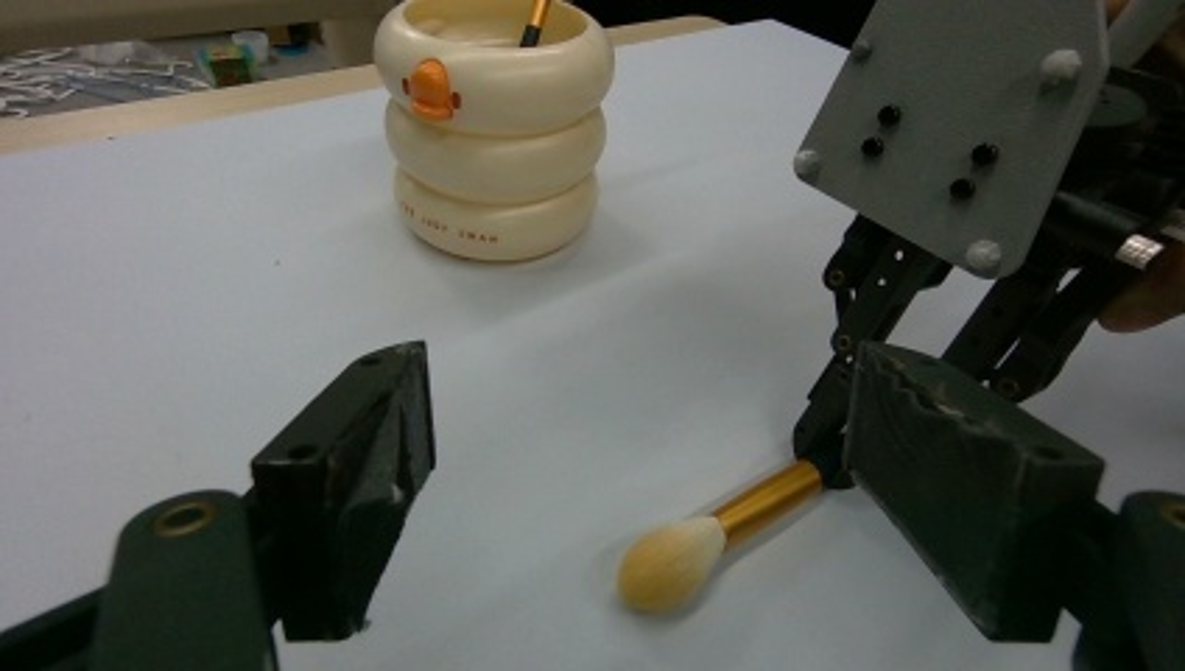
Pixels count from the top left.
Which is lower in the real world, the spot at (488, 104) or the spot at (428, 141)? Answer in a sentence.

The one that's lower is the spot at (428, 141).

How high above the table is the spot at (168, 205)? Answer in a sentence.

Measured up from the table, the spot at (168, 205) is at 0.000 metres.

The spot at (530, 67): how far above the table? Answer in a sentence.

Relative to the table, the height of the spot at (530, 67) is 0.095 metres.

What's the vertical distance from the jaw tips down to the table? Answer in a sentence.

The fingertips are 0.100 metres off the table.

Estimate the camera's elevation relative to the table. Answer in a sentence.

The camera is 0.182 metres above the table.

